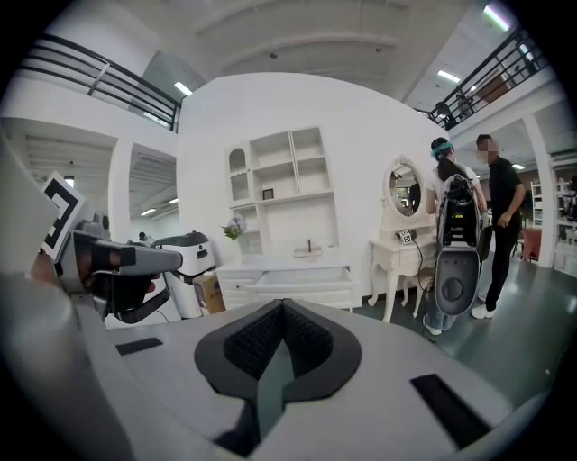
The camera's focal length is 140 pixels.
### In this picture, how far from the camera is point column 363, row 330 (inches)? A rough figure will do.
About 2 inches.

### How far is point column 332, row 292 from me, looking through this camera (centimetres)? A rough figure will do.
60 centimetres, roughly.

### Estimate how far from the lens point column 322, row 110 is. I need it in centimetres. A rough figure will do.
Its depth is about 120 centimetres.

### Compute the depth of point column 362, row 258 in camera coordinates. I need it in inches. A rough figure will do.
52 inches.

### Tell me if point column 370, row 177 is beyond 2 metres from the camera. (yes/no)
no

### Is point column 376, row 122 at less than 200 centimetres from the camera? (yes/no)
yes

